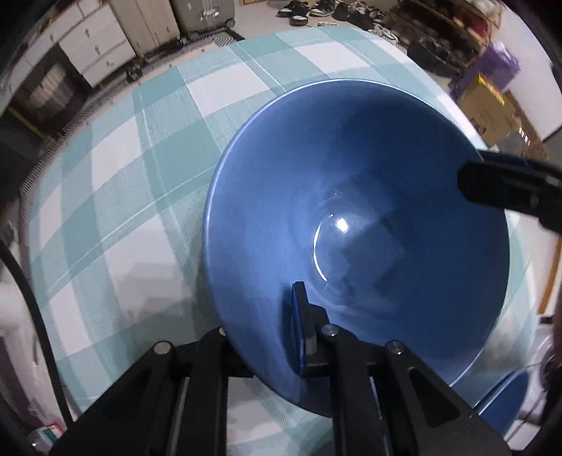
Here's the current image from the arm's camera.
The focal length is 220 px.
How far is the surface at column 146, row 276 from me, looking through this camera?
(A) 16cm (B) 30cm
A

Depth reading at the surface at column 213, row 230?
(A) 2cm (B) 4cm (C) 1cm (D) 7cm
D

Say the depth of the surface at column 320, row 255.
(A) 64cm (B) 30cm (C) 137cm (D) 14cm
D

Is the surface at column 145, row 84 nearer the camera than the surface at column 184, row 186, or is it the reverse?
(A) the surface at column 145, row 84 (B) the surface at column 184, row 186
B

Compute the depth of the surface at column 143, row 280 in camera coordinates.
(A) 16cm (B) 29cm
A

